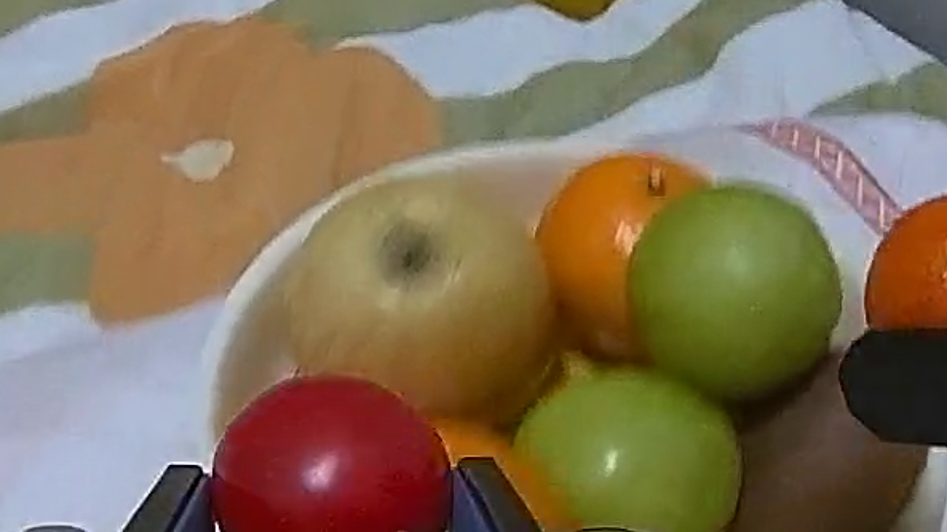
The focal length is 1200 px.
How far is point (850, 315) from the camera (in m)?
0.324
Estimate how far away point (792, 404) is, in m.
0.280
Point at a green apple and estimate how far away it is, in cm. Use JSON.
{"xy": [730, 270], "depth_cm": 27.0}
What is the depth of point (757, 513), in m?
0.275
